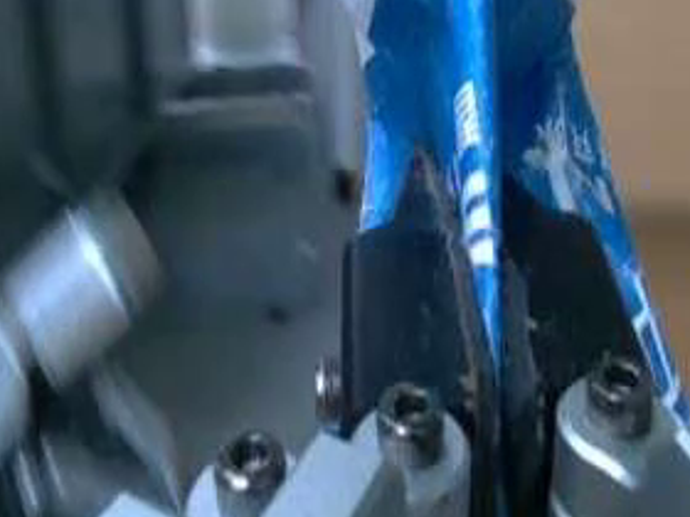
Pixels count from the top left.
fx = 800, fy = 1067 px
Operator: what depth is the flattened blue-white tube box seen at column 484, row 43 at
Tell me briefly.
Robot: Looks like 115 mm.
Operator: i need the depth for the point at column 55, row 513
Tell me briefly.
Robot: 275 mm or so.
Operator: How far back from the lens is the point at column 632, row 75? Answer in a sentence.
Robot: The point at column 632, row 75 sits about 463 mm away.
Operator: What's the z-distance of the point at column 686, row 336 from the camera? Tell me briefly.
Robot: 523 mm from the camera.
